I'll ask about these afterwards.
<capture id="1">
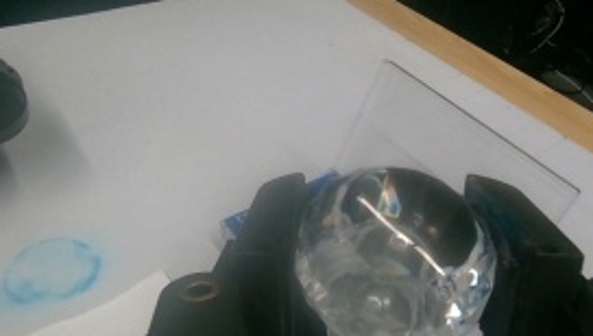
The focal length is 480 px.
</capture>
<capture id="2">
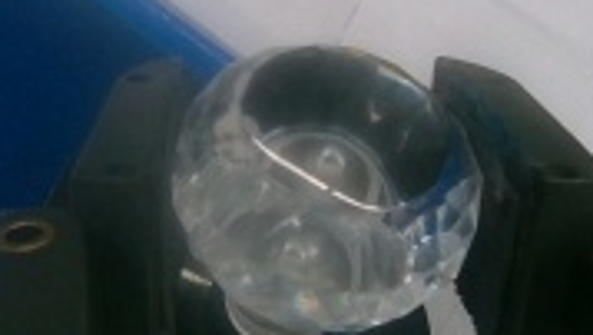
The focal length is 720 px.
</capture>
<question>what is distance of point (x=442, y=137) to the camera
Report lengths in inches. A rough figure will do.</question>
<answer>3 in or so.</answer>
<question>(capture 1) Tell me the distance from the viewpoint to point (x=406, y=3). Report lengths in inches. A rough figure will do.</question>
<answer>It's roughly 59 in from the lens.</answer>
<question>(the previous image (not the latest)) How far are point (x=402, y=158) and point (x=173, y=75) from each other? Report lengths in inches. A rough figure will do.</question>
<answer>I get 9 in.</answer>
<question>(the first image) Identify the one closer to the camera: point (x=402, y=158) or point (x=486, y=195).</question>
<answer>Point (x=486, y=195), by the look of it.</answer>
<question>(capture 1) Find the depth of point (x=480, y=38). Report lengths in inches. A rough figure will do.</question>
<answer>Approximately 59 in.</answer>
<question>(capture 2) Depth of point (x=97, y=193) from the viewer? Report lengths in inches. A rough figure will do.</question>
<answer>That's 3 in.</answer>
